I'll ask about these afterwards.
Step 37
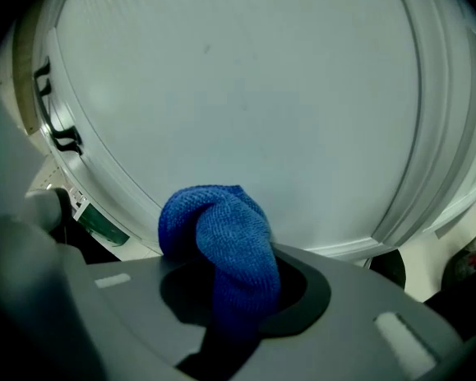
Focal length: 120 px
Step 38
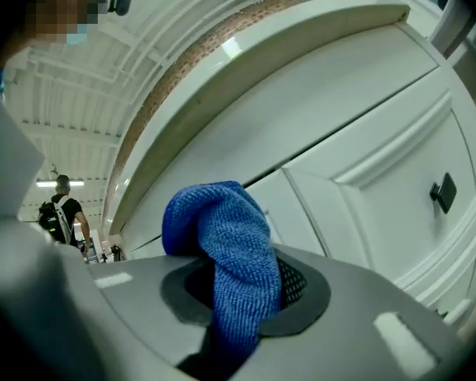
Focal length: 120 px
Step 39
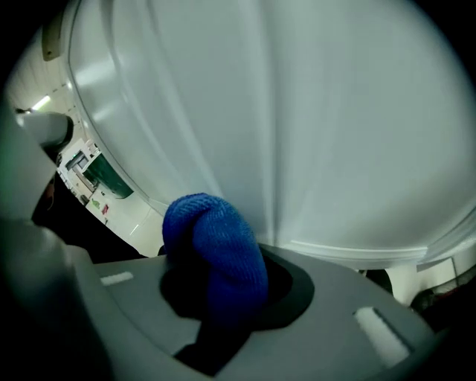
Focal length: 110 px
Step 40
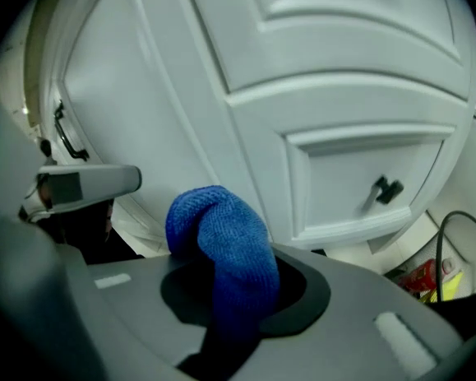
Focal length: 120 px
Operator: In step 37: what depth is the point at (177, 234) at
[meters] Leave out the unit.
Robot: 0.079
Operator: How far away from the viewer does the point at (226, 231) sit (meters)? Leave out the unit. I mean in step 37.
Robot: 0.075
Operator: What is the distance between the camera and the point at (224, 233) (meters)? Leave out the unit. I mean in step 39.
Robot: 0.065
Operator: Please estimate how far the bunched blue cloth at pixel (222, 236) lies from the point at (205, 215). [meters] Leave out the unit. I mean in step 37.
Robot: 0.018
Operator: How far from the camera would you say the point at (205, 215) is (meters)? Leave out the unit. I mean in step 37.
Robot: 0.082
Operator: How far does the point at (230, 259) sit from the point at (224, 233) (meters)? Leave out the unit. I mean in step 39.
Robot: 0.016
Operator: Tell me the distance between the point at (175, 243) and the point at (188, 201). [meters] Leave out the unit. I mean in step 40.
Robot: 0.033
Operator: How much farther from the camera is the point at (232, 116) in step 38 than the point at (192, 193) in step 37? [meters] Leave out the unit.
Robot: 0.052
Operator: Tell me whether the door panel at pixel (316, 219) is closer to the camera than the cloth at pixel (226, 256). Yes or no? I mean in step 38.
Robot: no
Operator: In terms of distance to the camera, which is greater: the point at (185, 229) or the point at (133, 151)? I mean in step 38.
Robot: point at (133, 151)
